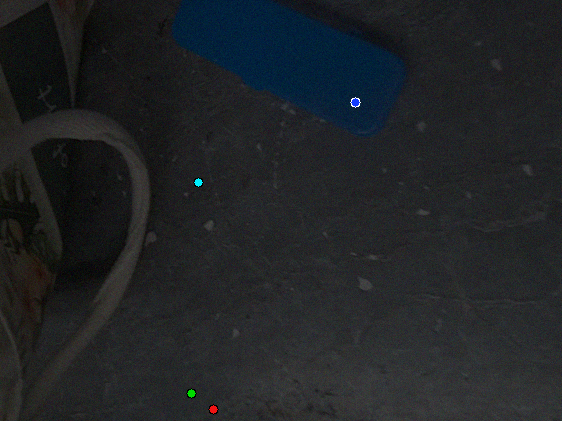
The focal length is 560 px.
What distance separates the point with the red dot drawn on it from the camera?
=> Around 16.4 in.
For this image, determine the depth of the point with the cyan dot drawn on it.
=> About 15.8 in from the camera.
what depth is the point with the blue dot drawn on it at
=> About 13.2 in from the camera.
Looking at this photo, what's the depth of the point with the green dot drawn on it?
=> Around 16.6 in.
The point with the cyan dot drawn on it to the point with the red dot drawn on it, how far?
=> About 6.0 in.
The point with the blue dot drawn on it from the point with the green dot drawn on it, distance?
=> Approximately 9.1 in.
